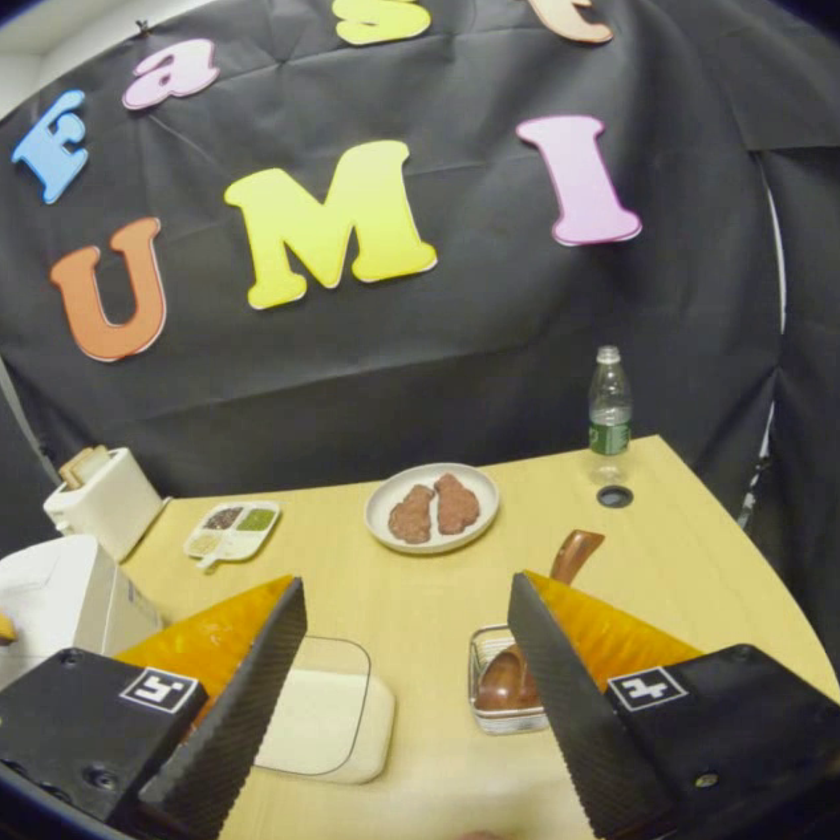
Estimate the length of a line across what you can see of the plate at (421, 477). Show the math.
Real size: about 20.4 cm
Edges: (365, 508), (498, 508)
Size in the image = 498 - 365 = 133 px
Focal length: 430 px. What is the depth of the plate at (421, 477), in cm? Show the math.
Depth = focal length * real size / size in the image = 430 * 20.4 / 133 = 66.0 cm
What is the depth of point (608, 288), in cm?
70.2
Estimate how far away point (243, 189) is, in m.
0.678
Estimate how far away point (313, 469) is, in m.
0.863
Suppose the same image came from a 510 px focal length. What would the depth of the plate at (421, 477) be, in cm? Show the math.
Depth = focal length * real size / size in the image = 510 * 20.4 / 133 = 78.2 cm
